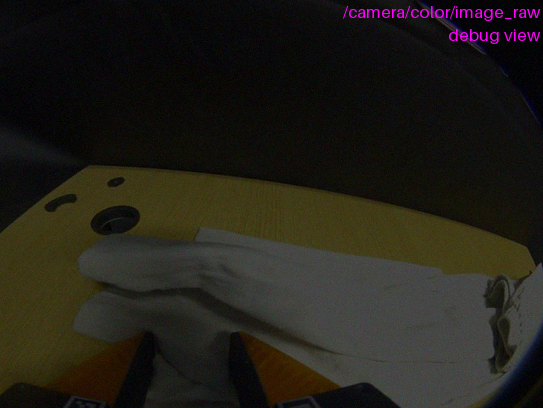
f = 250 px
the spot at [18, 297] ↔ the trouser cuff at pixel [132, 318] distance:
11.3 centimetres
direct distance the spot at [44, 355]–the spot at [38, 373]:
1.6 centimetres
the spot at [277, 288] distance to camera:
13.3 centimetres
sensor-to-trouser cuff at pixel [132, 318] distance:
12.0 centimetres
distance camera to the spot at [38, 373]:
6.3 centimetres
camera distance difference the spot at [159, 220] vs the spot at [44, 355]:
15.0 centimetres
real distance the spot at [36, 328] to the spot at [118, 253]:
10.0 centimetres
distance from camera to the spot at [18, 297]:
10.3 centimetres
